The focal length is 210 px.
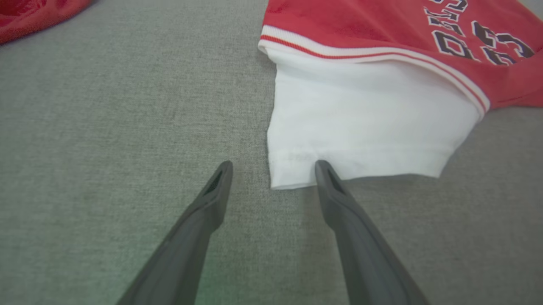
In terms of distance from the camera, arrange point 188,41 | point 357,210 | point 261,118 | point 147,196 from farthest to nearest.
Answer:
point 188,41 → point 261,118 → point 147,196 → point 357,210

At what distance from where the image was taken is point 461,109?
11.7cm

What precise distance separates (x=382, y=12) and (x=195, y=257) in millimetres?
199

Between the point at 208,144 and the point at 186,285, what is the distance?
73 millimetres

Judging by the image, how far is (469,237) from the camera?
0.349ft

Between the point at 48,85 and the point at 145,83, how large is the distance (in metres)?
0.061

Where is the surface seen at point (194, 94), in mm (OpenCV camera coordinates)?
(-49, -43, 129)

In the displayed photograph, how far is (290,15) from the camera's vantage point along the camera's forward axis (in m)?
0.137

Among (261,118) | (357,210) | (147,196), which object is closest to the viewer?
(357,210)

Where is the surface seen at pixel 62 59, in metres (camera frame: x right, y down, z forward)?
(-0.146, -0.072, 0.133)

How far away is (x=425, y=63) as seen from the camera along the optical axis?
0.123 m

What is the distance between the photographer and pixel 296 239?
0.099 metres

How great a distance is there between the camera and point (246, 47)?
0.156 metres

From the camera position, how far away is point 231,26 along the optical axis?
0.558 ft

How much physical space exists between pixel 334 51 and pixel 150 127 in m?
0.126

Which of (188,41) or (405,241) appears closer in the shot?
(405,241)

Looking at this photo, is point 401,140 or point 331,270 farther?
point 401,140

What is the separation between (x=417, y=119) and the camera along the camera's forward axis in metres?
0.118

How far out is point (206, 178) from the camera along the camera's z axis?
0.351 ft

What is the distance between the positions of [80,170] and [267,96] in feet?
0.365

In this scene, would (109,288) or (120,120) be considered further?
(120,120)

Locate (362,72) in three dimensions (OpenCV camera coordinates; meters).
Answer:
(0.058, -0.059, 0.131)

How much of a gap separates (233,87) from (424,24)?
173 millimetres
